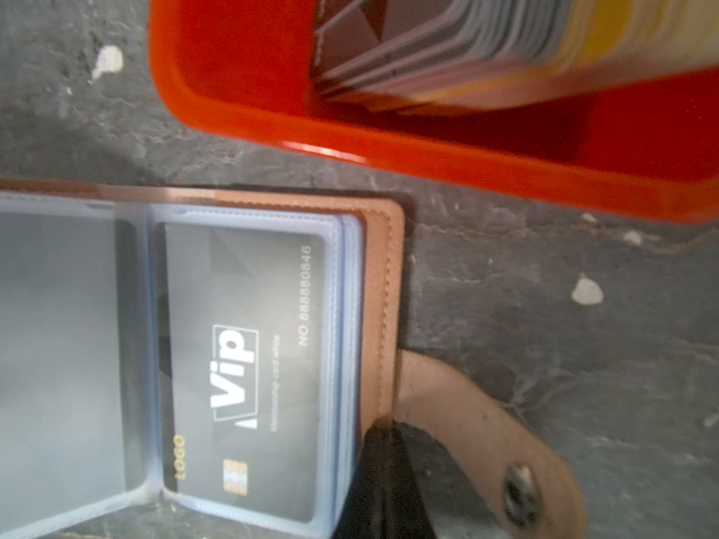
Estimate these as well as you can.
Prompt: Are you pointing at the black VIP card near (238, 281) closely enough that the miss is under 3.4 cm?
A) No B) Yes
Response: A

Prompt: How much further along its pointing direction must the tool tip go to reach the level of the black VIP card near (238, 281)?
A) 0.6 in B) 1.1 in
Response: A

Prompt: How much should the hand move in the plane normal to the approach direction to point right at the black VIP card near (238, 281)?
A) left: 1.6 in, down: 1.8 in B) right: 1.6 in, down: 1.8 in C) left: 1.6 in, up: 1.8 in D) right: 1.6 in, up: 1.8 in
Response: C

